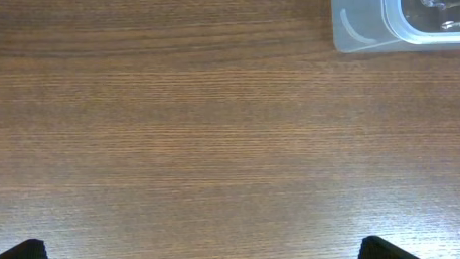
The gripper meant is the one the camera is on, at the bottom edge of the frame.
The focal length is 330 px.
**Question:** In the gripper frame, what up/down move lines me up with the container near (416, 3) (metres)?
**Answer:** Shift 0.056 metres up.

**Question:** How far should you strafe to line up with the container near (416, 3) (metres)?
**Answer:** Around 0.176 metres to the right.

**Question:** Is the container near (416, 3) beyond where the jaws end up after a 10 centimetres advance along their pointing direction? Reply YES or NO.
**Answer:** YES

